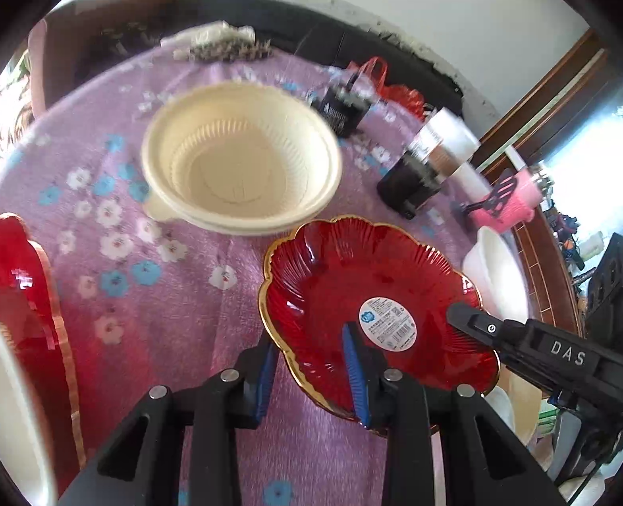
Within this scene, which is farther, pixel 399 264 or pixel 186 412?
pixel 399 264

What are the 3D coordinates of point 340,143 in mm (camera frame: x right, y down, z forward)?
(38, -142, 291)

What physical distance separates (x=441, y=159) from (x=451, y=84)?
143.2cm

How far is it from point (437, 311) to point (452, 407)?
0.122 meters

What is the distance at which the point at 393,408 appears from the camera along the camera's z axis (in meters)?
0.062

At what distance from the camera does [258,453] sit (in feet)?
0.353

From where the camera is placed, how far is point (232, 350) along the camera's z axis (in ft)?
0.442

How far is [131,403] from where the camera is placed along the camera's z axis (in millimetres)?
91

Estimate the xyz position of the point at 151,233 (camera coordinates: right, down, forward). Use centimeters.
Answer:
(-11.1, -1.5, 14.3)

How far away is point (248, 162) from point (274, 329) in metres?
0.153

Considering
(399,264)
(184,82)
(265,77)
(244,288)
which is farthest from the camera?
(265,77)

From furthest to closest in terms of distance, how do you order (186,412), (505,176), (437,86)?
(437,86)
(505,176)
(186,412)

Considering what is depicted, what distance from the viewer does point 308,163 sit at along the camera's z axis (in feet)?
0.627

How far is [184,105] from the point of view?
14.4cm

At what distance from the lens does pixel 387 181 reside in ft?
0.851

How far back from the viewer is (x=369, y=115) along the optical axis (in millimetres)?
377

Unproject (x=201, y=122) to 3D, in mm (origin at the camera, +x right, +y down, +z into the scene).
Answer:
(-89, -106, 163)

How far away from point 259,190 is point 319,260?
0.085 m

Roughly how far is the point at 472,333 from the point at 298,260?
0.124 metres

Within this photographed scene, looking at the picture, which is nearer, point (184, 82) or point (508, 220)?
point (184, 82)

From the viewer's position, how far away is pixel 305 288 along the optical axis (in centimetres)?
14.1

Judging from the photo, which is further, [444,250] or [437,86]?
[437,86]

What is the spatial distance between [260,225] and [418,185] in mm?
183
